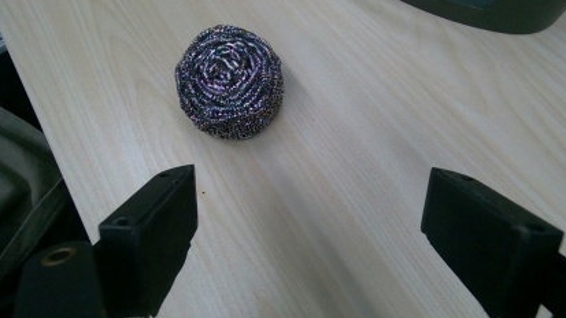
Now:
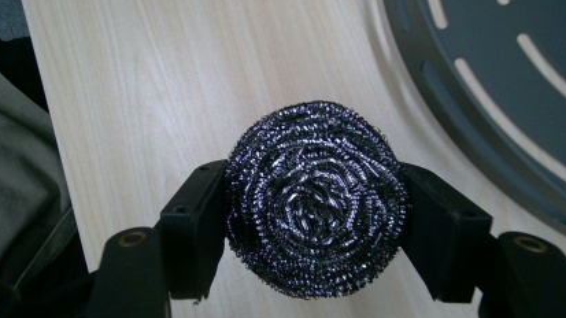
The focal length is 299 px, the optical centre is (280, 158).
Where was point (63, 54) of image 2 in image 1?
[20, 9]
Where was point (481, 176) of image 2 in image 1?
[414, 7]
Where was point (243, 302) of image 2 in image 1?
[233, 170]
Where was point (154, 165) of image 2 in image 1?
[121, 75]
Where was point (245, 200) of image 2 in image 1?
moved
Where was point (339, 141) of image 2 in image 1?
moved
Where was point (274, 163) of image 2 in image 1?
moved
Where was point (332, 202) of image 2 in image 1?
moved
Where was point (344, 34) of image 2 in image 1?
out of view
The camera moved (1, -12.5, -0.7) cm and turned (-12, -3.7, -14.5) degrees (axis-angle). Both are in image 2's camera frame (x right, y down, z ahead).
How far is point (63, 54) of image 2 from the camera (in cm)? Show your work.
Match in image 1: (20, 9)
Lens distortion: small
With the camera's turn undone = (20, 9) rotated by (12, 3.7, 14.5) degrees = (71, -137)
Parallax in y = -137 - 54 = -191 px
Pixels from centre = -137 - 158 = -295 px
Depth = (focal length * move down - pixels from centre * move ahead) / parallax = (299 * (-12.5) - (-295) * (-0.7)) / (-191) = (-3737.5 - 206.5) / (-191) = -3944 / (-191) = 20.6 cm
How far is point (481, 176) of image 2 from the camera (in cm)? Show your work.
Match in image 1: (414, 7)
Lens distortion: small
With the camera's turn undone = (414, 7) rotated by (12, 3.7, 14.5) degrees = (506, -39)
Parallax in y = -39 - 176 = -215 px
Pixels from centre = -39 - 158 = -197 px
Depth = (focal length * move down - pixels from centre * move ahead) / parallax = (299 * (-12.5) - (-197) * (-0.7)) / (-215) = (-3737.5 - 137.9) / (-215) = -3875.4 / (-215) = 18.0 cm
